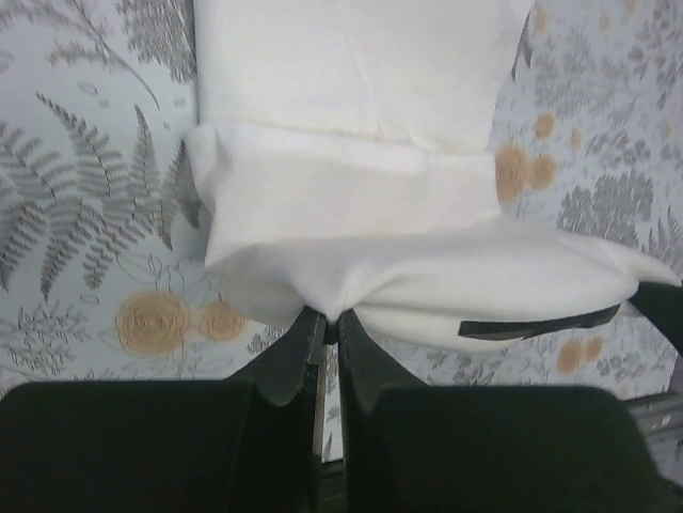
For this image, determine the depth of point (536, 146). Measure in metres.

Looks like 0.352 metres.

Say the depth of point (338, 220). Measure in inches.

The camera is 9.5 inches from point (338, 220).

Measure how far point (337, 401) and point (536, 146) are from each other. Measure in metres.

Roughly 0.266 metres.

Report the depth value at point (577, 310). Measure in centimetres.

The depth is 17.8 centimetres.

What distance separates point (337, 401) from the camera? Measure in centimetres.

31.3 centimetres, roughly.

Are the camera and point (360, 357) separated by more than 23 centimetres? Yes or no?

No

